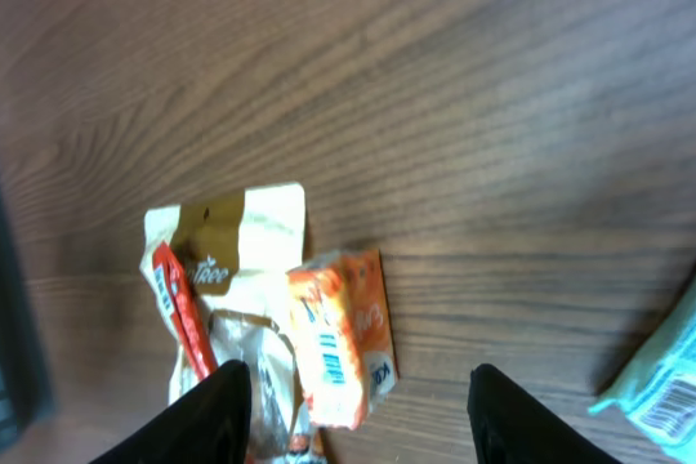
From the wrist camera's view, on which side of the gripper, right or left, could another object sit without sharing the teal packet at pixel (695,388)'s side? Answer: left
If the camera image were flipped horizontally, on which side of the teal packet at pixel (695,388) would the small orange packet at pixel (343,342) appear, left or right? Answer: right
